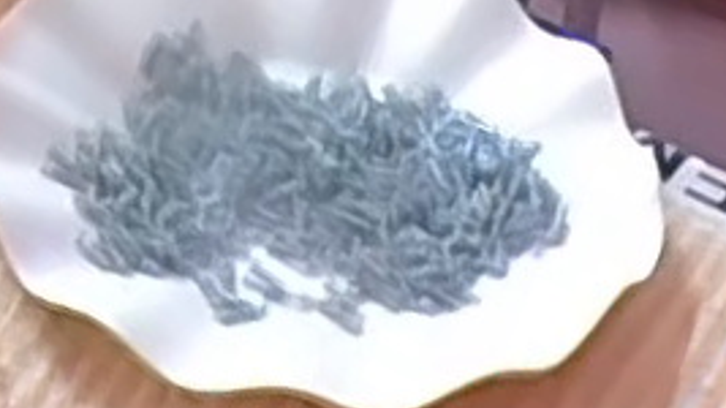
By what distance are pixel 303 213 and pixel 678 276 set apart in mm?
108

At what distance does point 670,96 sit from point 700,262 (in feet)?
2.751

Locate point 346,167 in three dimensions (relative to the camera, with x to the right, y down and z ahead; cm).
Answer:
(-0.5, -1.0, 45.6)

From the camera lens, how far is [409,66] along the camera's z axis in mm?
499

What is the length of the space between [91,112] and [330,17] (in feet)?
0.285

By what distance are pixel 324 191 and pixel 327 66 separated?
60mm

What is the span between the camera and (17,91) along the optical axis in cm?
44.4

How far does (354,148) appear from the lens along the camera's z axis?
0.460 m

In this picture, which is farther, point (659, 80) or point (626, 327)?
point (659, 80)

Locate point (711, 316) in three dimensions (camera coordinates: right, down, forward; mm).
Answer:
(96, 31, 453)

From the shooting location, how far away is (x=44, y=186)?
1.397 feet

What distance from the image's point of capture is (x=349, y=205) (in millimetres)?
449

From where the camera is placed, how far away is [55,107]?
1.474 ft

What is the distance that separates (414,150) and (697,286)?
3.48 inches

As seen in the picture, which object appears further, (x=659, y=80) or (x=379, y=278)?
(x=659, y=80)

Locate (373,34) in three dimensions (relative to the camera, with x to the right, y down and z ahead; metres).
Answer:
(0.003, -0.053, 0.501)

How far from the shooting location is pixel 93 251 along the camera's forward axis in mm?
416

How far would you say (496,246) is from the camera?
0.439 meters

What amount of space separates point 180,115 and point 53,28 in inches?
1.77

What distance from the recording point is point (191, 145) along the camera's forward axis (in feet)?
1.499
